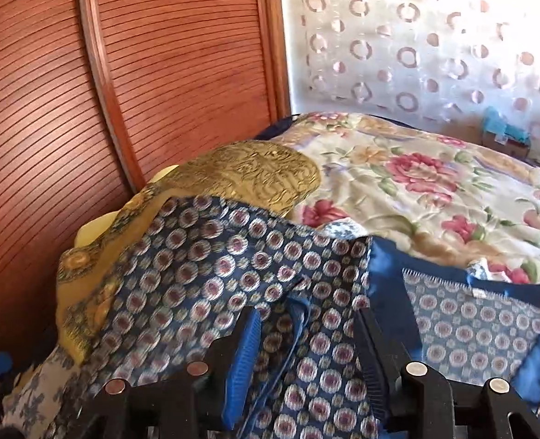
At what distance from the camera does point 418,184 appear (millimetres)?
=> 779 millimetres
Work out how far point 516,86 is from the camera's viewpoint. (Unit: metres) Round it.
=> 1.06 metres
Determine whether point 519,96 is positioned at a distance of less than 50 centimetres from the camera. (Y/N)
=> N
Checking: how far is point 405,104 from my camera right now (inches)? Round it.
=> 63 inches
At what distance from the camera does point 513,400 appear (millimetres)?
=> 43 millimetres
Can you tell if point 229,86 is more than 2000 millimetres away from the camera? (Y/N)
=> N
